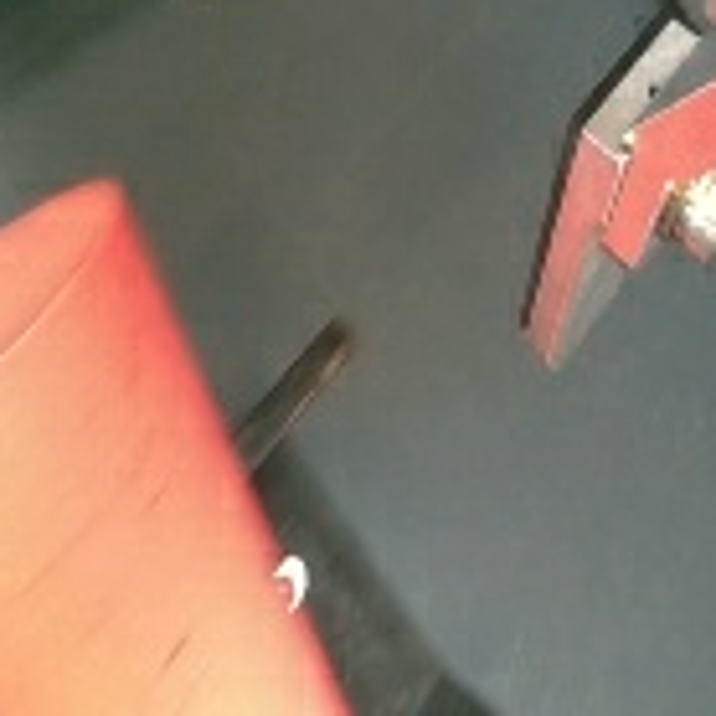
Q1. Point (327, 208) or point (260, 708), which one's closer?
A1. point (260, 708)

Q2. How far from the camera would you say point (316, 517) is, in cm? Leave out the unit.
A2. 22.7

Q3. Quick one: depth of point (2, 682), in cm? Leave out the unit.
A3. 11.1

Q4. Check whether the distance from the camera to point (445, 548) is below 10 cm. (Y/N)
A4. N

